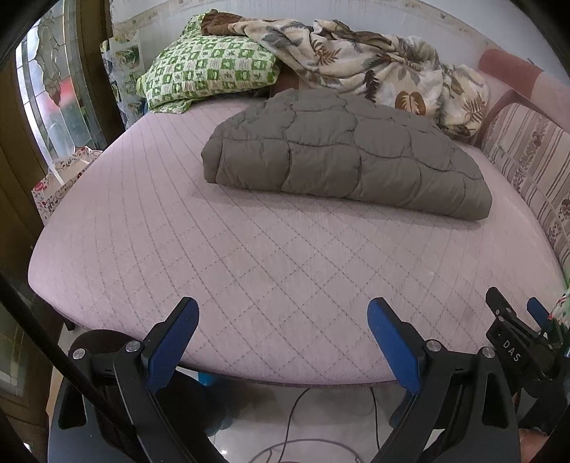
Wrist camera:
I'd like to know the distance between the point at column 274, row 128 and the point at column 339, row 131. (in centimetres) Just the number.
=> 9.4
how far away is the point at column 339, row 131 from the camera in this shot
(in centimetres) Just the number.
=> 27.7
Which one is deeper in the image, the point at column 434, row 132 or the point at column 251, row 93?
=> point at column 251, row 93
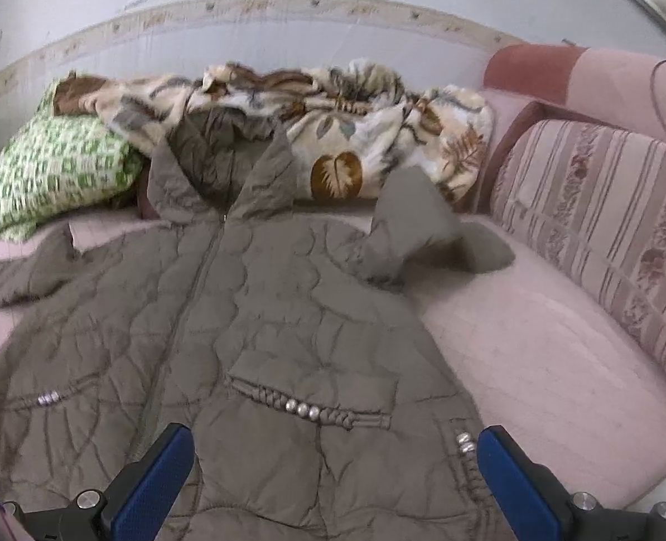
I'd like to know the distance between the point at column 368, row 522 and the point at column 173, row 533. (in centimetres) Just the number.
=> 12.5
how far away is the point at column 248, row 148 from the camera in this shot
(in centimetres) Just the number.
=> 64.2
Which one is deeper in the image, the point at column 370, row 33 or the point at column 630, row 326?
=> point at column 370, row 33
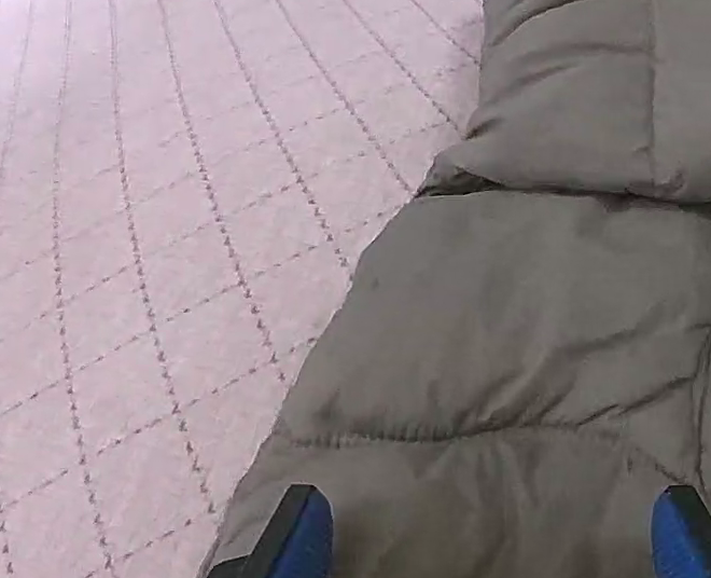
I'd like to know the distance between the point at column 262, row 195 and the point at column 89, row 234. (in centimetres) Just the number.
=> 7.5
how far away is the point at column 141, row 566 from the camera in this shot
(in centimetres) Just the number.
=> 16.4
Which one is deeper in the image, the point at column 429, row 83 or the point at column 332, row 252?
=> point at column 429, row 83
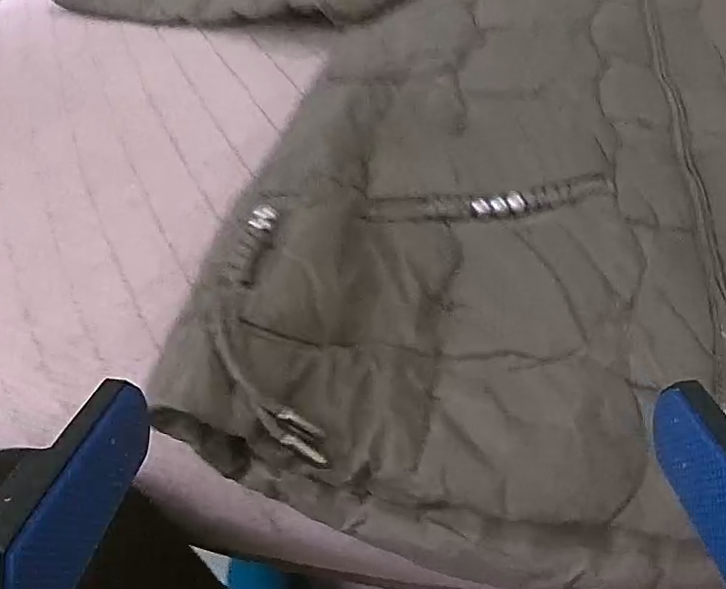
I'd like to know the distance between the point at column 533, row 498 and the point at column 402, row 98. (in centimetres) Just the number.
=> 25.8
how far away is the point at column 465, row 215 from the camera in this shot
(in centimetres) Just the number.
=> 31.2
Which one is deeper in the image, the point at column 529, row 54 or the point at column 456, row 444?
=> point at column 529, row 54
